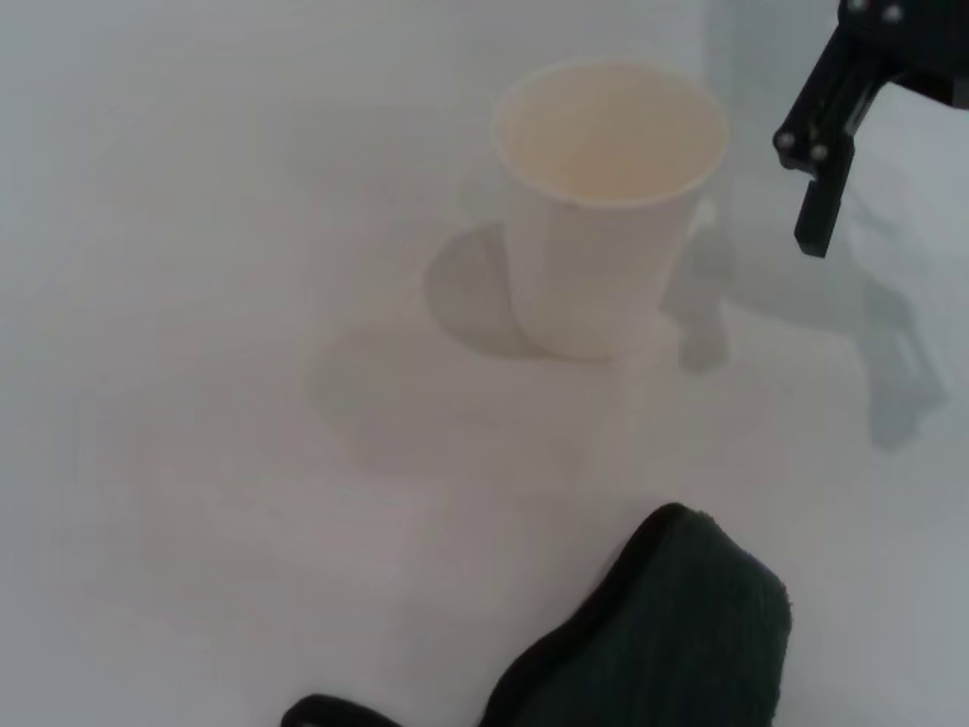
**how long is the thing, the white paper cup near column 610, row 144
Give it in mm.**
98

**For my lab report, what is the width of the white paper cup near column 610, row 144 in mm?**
61

